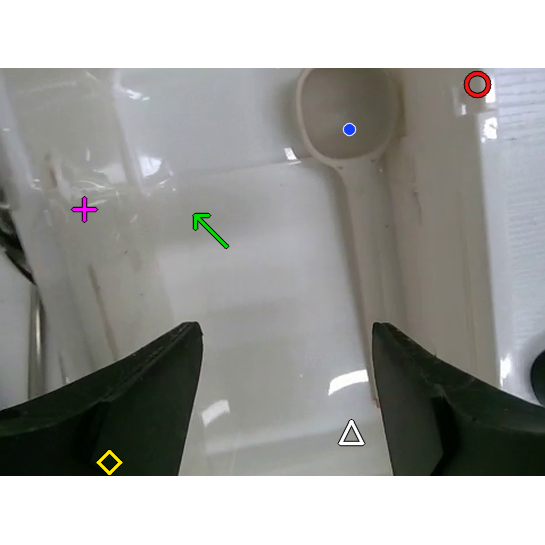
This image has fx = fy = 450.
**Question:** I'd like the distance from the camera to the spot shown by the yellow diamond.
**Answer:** around 8.1 centimetres

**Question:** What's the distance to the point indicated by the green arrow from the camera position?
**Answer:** around 22.2 centimetres

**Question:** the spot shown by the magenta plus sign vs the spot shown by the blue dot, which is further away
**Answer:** the spot shown by the blue dot

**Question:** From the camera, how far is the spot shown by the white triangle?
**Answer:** around 24.7 centimetres

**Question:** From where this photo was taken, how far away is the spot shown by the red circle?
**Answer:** around 12.9 centimetres

